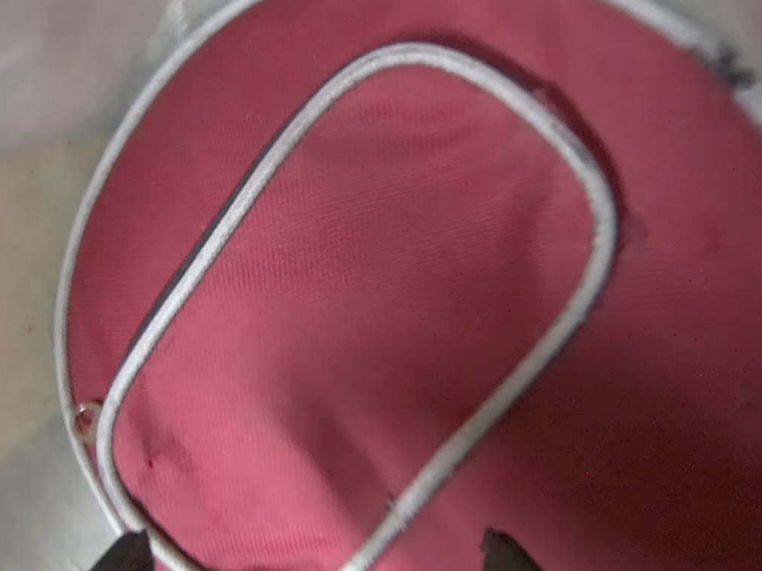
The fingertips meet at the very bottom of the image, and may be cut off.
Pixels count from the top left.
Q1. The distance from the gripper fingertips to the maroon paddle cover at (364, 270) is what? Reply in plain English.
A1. Straight-line range from the fingertips to the maroon paddle cover at (364, 270): 0.064 m.

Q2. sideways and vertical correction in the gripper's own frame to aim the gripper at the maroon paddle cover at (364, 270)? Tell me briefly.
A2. Move 0.009 m right and 0.030 m up.

